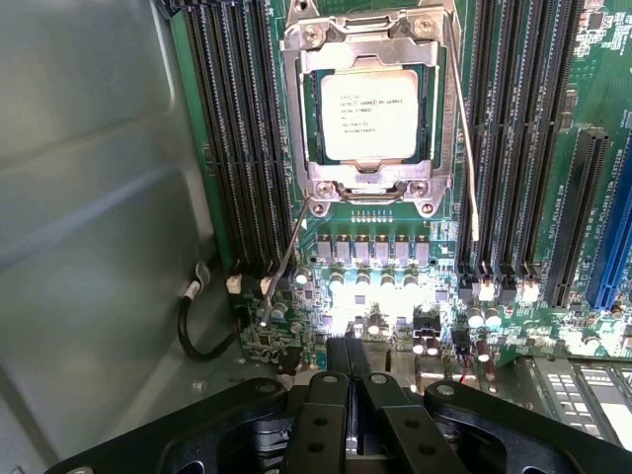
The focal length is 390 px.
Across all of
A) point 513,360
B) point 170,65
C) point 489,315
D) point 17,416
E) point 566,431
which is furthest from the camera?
point 513,360

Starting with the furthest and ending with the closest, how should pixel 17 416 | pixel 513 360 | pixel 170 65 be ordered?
1. pixel 513 360
2. pixel 170 65
3. pixel 17 416

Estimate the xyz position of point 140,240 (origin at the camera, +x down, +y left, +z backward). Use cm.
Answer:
(0.0, 7.7, -17.1)

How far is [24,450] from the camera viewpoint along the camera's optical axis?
0.119m

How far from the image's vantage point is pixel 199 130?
0.201 m

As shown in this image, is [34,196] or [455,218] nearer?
[34,196]

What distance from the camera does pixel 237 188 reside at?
210 mm

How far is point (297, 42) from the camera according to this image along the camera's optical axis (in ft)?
0.559

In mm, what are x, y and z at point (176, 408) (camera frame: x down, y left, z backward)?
(85, 71, -195)

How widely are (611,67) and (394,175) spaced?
96 millimetres

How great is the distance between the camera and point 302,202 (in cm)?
21.1

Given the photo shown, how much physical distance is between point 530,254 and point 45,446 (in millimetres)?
218

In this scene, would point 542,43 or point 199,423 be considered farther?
point 542,43

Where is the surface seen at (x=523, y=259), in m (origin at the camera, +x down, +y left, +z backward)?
(0.009, -0.106, -0.196)

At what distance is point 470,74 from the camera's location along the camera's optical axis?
16.6 cm

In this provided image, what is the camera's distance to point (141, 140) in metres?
0.168

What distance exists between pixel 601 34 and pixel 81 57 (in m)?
0.197

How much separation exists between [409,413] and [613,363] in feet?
0.665

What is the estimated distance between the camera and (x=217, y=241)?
9.10 inches

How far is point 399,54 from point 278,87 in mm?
57

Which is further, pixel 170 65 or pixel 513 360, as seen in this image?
pixel 513 360

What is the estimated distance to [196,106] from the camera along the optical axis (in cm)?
19.6

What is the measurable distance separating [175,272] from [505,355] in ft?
0.645
